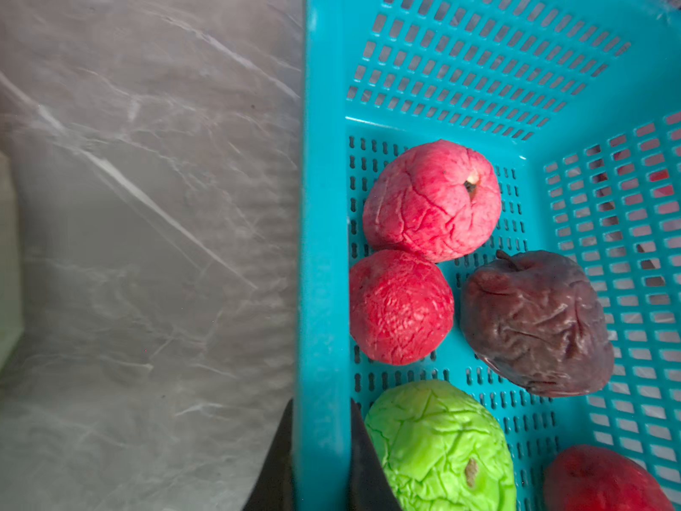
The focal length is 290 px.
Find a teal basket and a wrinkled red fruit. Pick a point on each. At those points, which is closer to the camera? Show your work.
Teal basket: at (585, 91), depth ~ 20.4 cm
Wrinkled red fruit: at (432, 210), depth ~ 15.2 cm
Comparison: 15.2 < 20.4
Closer: wrinkled red fruit
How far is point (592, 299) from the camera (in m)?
0.163
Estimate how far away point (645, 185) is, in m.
0.198
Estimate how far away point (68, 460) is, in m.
0.141
